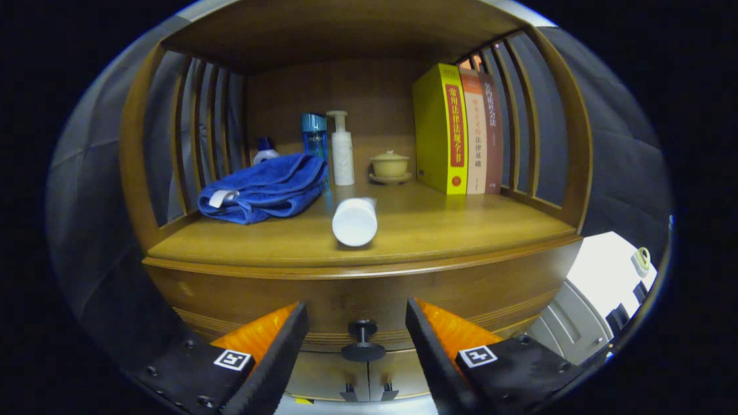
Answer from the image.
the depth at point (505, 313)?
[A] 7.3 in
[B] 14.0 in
A
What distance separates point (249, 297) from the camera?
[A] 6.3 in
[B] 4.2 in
A
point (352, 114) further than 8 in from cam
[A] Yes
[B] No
A
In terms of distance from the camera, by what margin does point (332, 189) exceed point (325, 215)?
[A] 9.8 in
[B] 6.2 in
B
